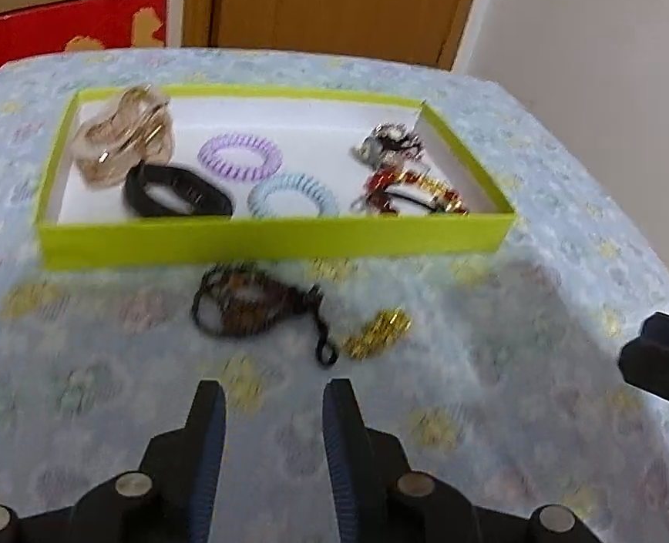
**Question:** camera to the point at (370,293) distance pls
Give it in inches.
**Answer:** Maybe 10.0 inches.

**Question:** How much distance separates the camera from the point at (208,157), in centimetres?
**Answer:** Looks like 29.9 centimetres.

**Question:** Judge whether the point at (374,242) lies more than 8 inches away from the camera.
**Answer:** yes

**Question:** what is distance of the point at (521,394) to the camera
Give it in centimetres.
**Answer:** About 22.8 centimetres.

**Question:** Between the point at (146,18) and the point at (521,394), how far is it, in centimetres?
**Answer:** It comes to 83.1 centimetres.

